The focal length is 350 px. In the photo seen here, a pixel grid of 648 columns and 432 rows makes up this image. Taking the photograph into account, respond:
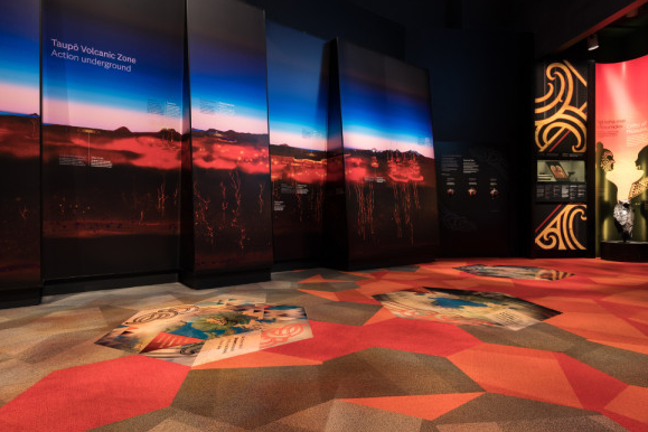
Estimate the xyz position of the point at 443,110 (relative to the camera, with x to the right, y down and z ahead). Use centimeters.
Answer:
(224, -198, 654)

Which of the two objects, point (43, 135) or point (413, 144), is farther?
point (413, 144)

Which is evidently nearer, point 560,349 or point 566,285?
point 560,349

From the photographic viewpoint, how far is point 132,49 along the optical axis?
3.71 m

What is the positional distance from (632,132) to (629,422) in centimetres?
686

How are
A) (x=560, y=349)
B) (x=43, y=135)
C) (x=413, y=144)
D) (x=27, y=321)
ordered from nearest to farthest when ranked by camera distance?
(x=560, y=349)
(x=27, y=321)
(x=43, y=135)
(x=413, y=144)

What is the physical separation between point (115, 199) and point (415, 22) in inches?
244

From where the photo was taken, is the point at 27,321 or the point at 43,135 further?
the point at 43,135

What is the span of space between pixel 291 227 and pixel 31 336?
314 cm

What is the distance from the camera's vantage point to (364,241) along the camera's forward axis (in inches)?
197

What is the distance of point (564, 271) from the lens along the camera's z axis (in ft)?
15.9

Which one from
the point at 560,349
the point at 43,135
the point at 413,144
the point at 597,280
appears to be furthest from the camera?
the point at 413,144

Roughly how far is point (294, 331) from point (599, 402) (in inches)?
62.5

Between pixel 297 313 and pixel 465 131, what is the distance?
5.26 metres

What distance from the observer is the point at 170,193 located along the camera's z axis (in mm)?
3922

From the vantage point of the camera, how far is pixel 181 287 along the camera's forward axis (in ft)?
12.4

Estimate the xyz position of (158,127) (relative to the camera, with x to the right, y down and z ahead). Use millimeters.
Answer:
(-1828, -982, 3845)

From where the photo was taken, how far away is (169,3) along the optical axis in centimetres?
391

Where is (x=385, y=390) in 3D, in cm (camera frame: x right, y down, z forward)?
(27, 77, 154)

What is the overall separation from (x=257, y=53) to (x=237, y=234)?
2200 millimetres

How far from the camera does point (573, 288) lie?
146 inches

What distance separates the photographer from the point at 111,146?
3587 millimetres

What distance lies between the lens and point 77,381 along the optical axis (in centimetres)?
159
